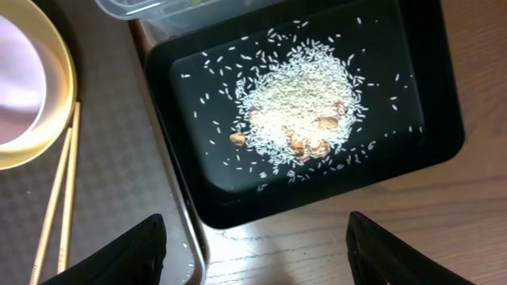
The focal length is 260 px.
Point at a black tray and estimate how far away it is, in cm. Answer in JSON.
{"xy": [398, 34], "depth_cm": 26.7}
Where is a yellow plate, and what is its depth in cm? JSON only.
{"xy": [18, 153], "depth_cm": 27.3}
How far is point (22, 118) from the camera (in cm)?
26.8
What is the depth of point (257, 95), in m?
0.27
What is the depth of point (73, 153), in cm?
27.9
